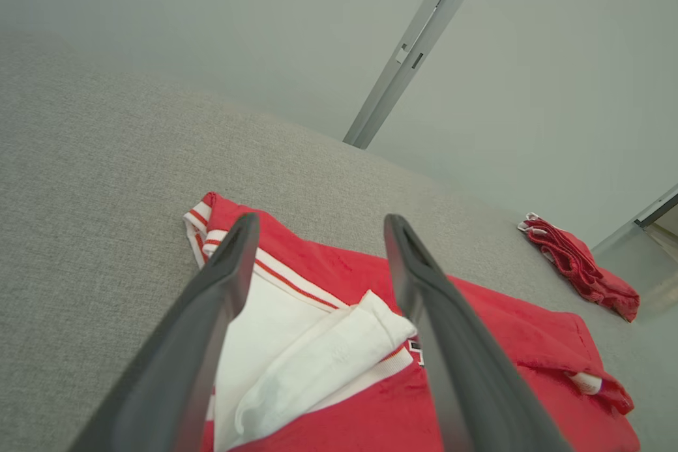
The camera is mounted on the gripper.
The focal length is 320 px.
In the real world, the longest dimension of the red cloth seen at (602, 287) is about 212 mm.
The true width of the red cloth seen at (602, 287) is 47 mm.
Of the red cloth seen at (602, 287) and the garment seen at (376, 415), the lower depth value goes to the garment.
